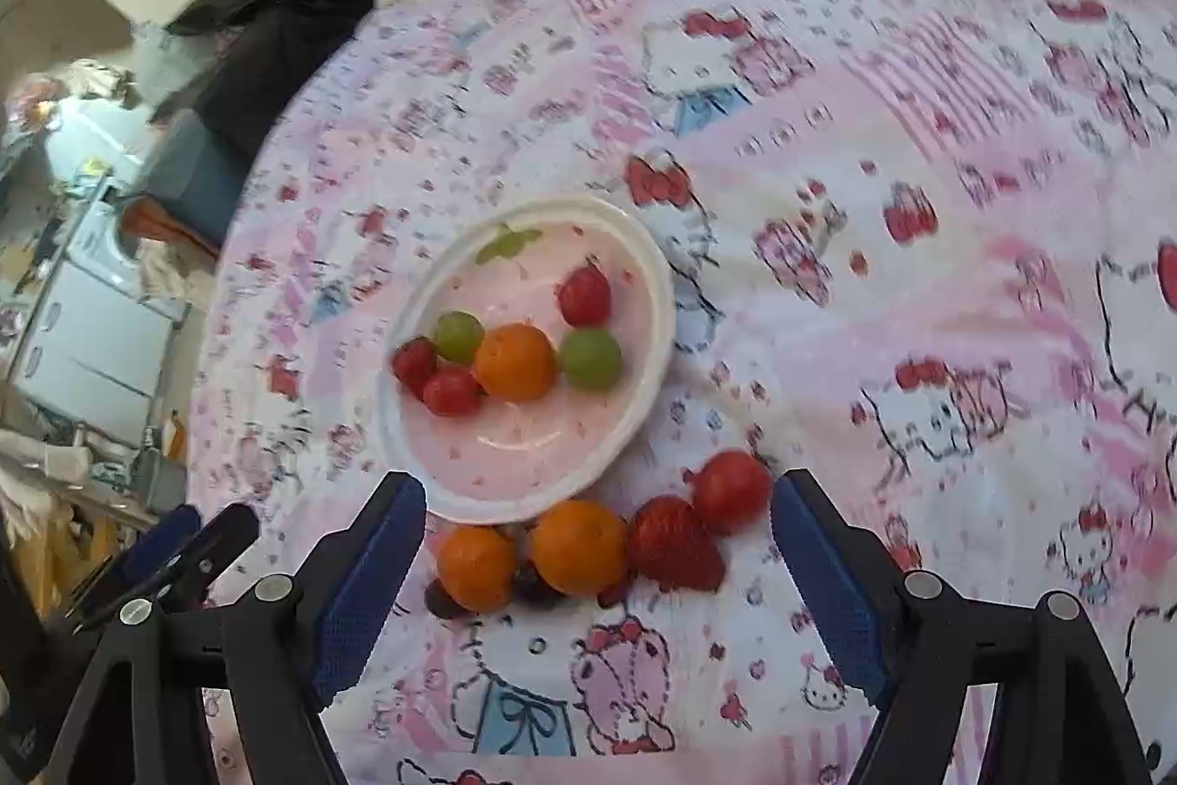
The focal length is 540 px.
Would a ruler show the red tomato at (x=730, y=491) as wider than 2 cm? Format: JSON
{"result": true}
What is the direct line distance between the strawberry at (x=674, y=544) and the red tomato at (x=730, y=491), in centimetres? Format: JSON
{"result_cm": 3.0}
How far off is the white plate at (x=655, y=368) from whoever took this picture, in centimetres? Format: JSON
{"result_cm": 24.3}
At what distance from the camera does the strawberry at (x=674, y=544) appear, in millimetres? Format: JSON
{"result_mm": 196}
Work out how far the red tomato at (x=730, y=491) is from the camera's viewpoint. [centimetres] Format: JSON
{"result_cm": 19.8}
